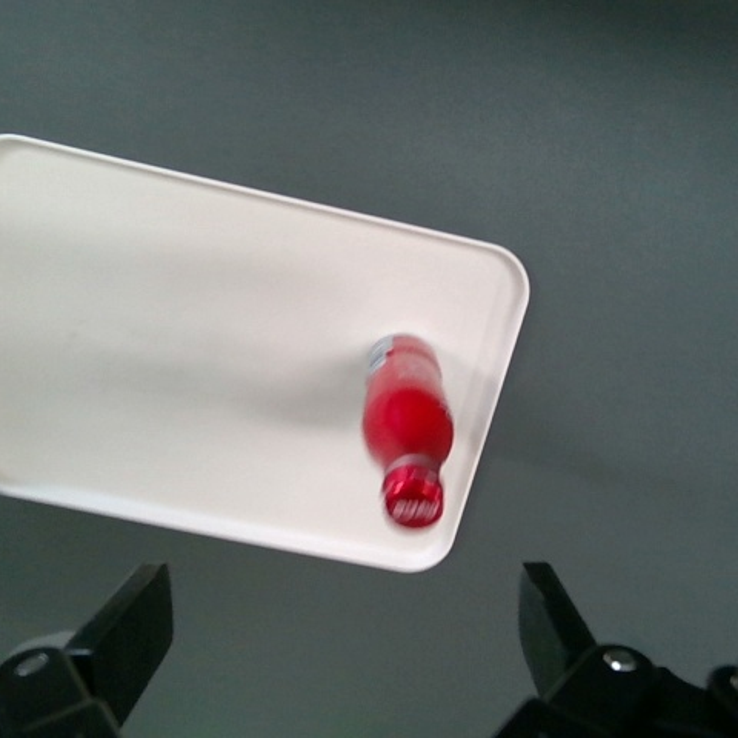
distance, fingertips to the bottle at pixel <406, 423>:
146 mm
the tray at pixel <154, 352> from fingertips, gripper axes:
152 mm left, then 30 mm up, then 279 mm forward
